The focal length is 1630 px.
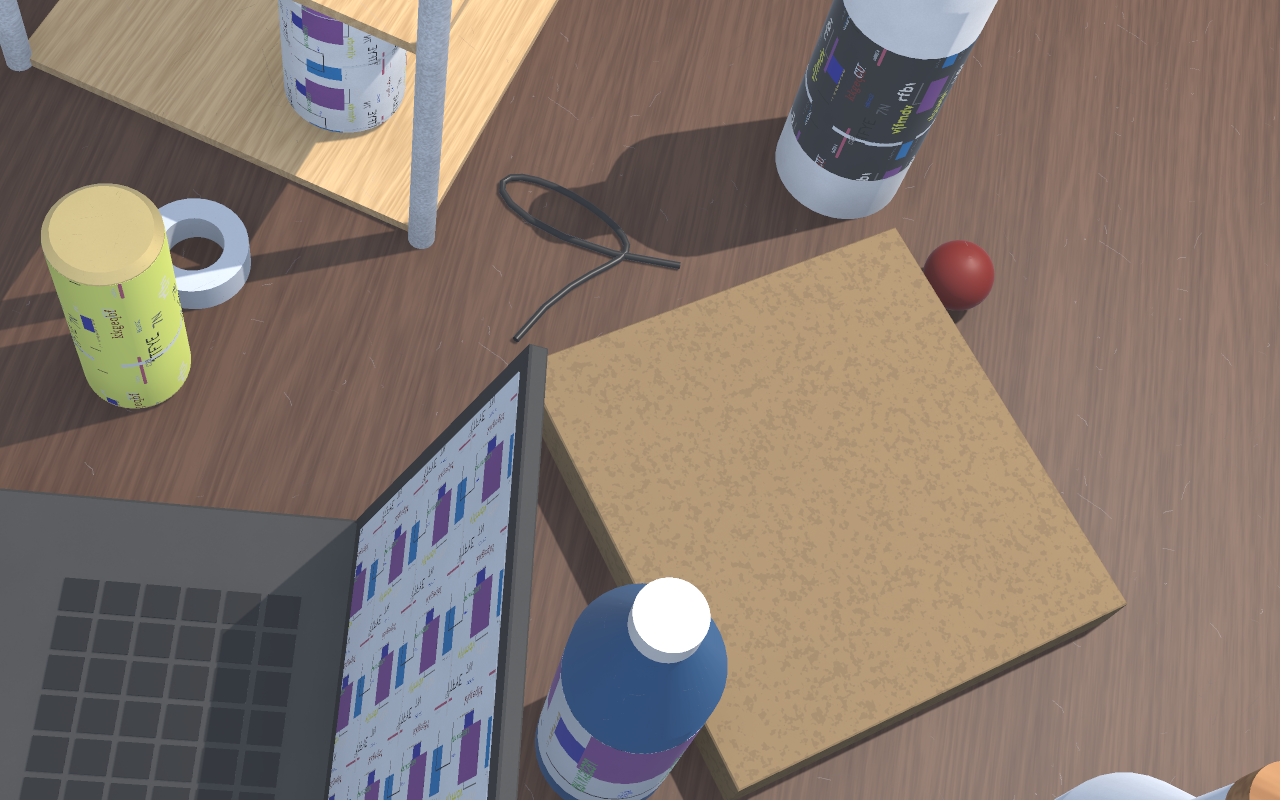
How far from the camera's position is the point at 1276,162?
1017 millimetres

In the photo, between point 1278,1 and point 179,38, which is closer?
point 179,38

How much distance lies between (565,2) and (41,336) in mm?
366

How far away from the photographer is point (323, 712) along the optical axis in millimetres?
768

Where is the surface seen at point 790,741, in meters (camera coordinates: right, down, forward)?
(0.072, 0.162, 0.777)

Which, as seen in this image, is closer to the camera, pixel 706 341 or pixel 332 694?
pixel 332 694

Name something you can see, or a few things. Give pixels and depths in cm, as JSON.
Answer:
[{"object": "ball", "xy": [960, 274], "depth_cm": 90.0}, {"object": "box", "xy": [823, 501], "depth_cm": 83.5}]

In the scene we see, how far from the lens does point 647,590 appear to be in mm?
622

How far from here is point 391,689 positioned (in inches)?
27.37

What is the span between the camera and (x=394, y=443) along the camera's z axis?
0.846 meters

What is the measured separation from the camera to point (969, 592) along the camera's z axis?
2.705 feet

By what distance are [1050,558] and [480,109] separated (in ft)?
1.323

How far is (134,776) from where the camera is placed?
2.432 ft

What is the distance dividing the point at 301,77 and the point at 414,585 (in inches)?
12.55

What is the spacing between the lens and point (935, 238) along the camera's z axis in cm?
95.3

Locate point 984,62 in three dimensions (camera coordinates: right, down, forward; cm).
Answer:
(21.4, -21.0, 101.7)

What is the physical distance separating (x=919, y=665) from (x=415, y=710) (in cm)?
27.0

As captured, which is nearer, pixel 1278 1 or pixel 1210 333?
pixel 1210 333
